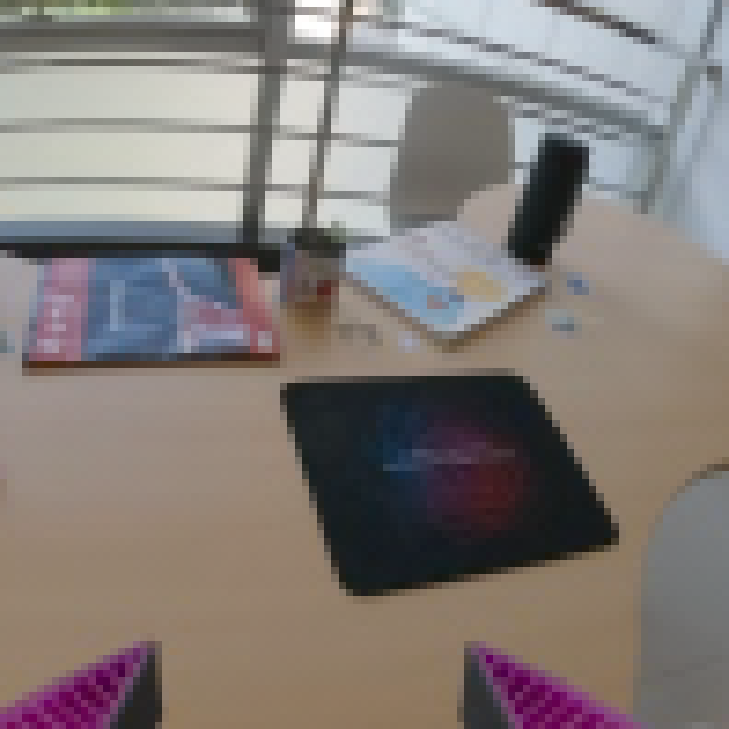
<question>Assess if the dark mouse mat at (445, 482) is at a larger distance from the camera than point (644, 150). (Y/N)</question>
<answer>N</answer>
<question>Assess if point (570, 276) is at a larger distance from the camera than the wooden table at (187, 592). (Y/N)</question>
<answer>Y</answer>
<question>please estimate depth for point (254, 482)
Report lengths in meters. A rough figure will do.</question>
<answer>about 0.55 meters</answer>
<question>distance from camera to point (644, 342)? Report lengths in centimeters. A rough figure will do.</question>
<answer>about 91 centimeters</answer>
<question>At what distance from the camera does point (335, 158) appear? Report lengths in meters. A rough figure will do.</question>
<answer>about 2.09 meters</answer>
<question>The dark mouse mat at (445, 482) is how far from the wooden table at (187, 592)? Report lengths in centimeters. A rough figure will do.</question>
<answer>about 27 centimeters</answer>
